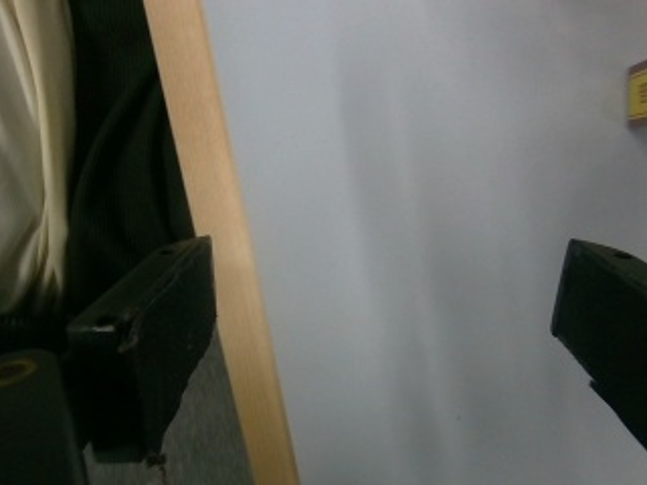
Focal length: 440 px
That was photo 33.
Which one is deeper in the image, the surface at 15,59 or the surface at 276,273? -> surface at 15,59
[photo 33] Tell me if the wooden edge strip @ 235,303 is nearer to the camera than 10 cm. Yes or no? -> No.
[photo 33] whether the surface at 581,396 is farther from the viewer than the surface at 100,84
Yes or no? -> No.
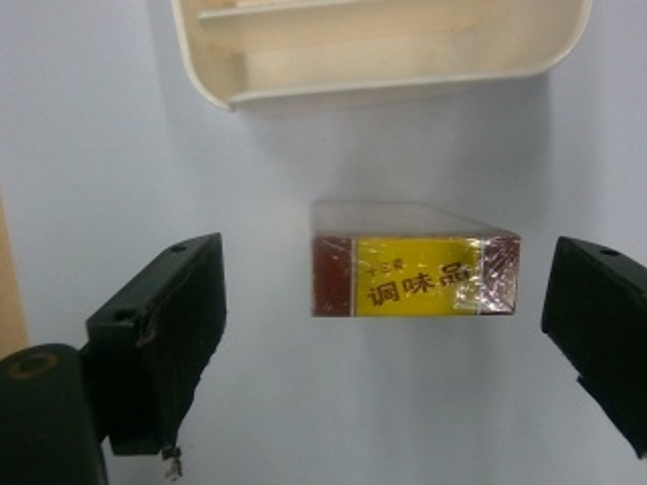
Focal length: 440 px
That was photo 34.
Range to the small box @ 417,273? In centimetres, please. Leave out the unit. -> 12.2
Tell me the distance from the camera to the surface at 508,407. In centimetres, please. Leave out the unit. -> 26.2
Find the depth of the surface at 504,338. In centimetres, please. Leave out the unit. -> 25.5
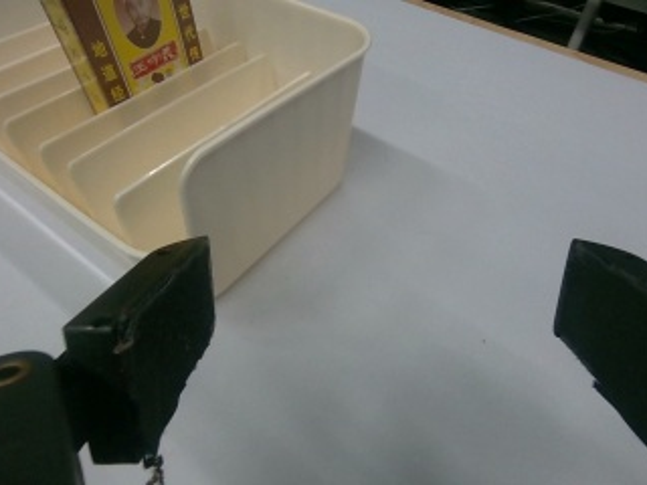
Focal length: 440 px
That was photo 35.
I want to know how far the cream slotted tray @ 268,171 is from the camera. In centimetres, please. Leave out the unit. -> 18.4
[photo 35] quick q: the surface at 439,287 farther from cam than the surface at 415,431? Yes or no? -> Yes.
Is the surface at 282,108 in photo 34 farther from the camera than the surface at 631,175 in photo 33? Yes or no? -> Yes.
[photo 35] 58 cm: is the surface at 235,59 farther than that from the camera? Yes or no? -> No.
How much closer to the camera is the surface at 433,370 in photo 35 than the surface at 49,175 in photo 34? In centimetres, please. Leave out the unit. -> 3.7
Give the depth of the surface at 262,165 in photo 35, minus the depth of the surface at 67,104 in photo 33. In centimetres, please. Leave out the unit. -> -7.4
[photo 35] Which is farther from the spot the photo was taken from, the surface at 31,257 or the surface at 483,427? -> surface at 31,257
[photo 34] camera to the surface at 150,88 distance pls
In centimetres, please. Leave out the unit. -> 22.9
